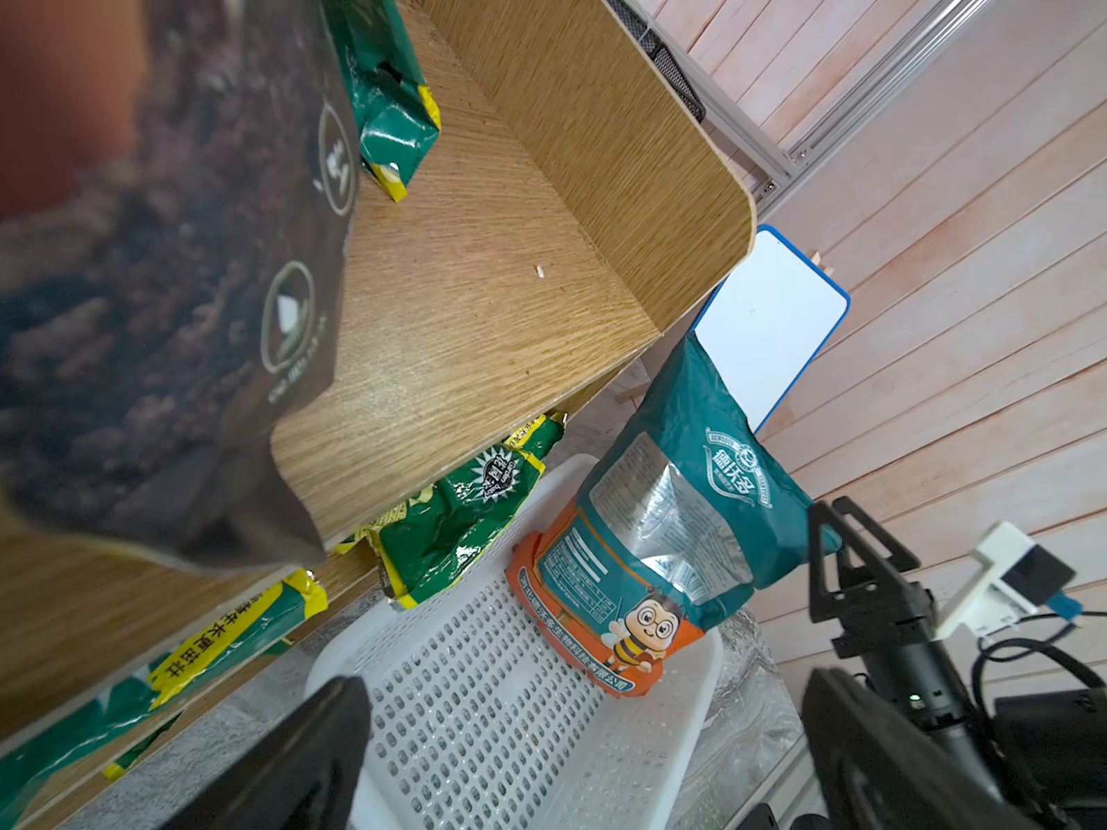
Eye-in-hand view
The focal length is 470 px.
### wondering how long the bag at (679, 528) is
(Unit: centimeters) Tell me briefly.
26.8 centimetres or so.

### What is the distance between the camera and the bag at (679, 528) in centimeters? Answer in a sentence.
The depth is 39.1 centimetres.

